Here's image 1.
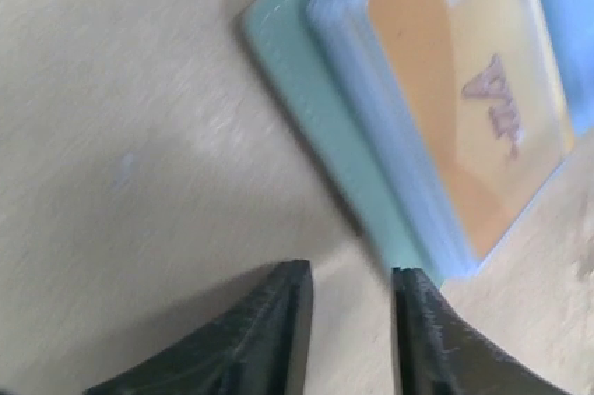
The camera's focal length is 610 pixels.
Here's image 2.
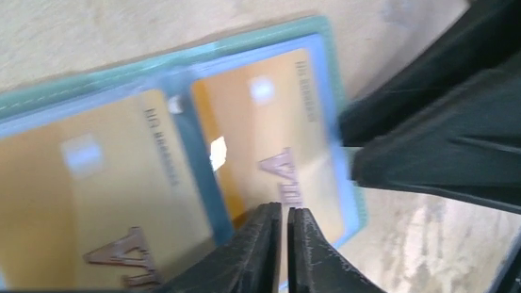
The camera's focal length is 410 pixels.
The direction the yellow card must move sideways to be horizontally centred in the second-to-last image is left.
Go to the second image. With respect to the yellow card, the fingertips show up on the right side of the frame.
